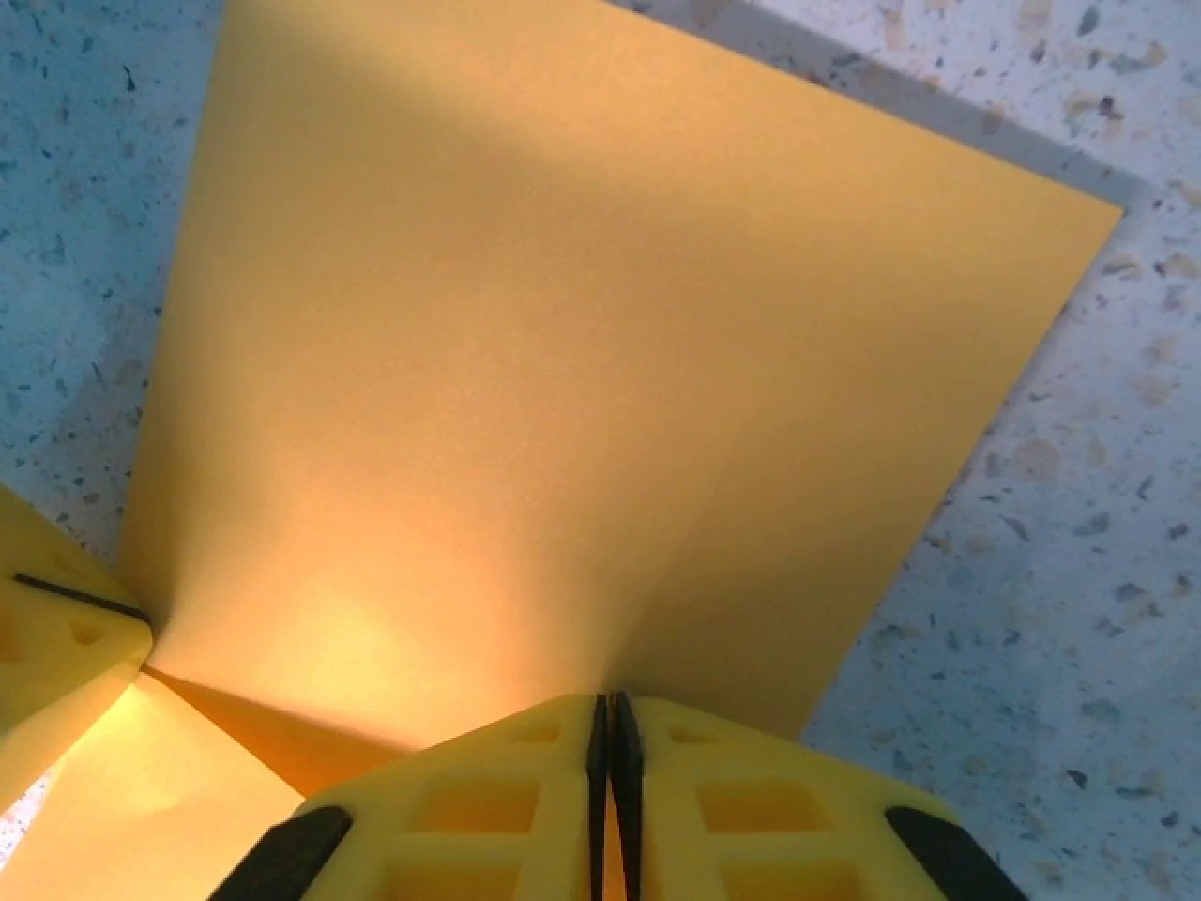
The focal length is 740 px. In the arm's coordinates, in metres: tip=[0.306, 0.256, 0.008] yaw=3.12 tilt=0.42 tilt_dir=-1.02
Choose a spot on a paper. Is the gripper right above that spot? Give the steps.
Paper: at (590, 351)
Going straight down, the gripper lands at: (615, 729)
Offset right in the image ≈ -0.002 m
Offset up in the image ≈ 0.047 m
Image right, in the arm's axes = (cos(yaw), sin(yaw)) = (cos(3.12), sin(3.12)) = (-1.000, 0.022)
Image up, in the arm's axes = (-sin(yaw), cos(yaw)) = (-0.022, -1.000)
Move = offset right × image right + offset up × image up = -0.002 × (-1.000, 0.022) + 0.047 × (-0.022, -1.000) = (0.001, -0.047) m
Goal = tip + move = (0.306, 0.256) + (0.001, -0.047) = (0.307, 0.209) m
Distance to move = √(0.001² + (-0.047)²) = 0.047 m
Lined up (within 0.02 m)? 0.047 ≥ 0.02, so no
